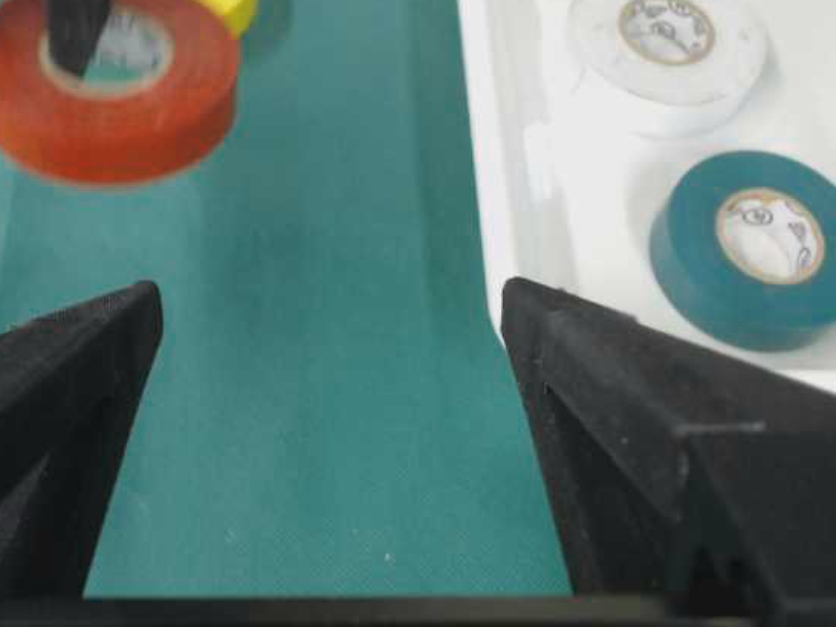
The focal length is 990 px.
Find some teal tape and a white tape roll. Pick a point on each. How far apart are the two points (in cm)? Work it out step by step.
Teal tape: at (749, 312), depth ~ 32.3 cm
White tape roll: at (668, 49), depth ~ 38.5 cm
Offset in the image plane ~ 10.0 cm
Depth offset = 38.5 - 32.3 = 6.2 cm
Total distance = sqrt(offset in the image plane**2 + depth offset**2) = sqrt(10.0**2 + 6.2**2) = 11.8 cm
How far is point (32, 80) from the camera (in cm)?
17.7
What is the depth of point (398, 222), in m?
0.351
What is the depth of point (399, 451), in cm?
31.0
